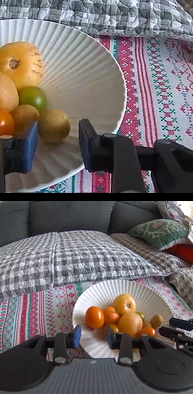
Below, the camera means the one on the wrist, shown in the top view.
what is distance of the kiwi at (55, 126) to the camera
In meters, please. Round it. I'd say 0.14 meters.
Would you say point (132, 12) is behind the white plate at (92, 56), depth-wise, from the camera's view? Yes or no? yes
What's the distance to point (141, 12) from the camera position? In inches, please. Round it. 13 inches from the camera.
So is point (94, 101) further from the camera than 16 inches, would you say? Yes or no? no
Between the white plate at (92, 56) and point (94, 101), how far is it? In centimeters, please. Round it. My estimate is 6 centimeters.
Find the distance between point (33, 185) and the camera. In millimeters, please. Roughly 137 millimeters.
